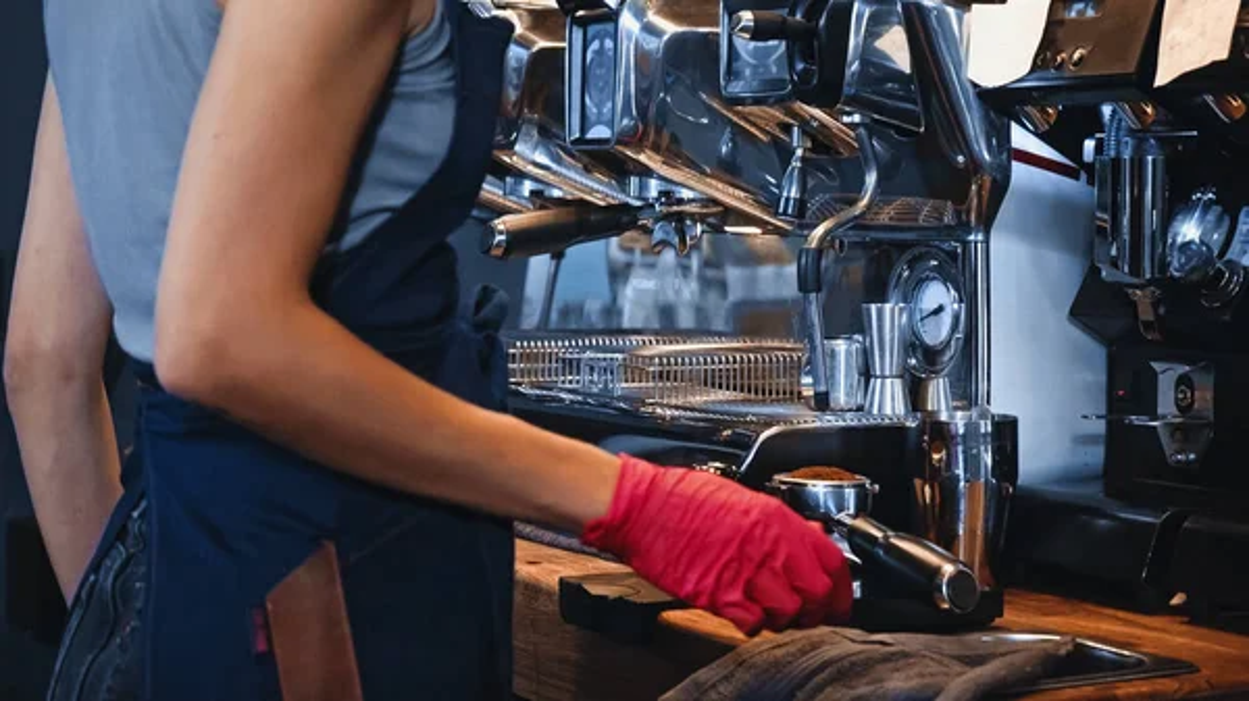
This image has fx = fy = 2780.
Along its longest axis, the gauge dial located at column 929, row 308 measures 0.11 m.
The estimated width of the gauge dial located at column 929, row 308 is 0.06 m.
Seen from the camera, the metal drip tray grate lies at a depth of 2.43 m.
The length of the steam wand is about 0.24 m.
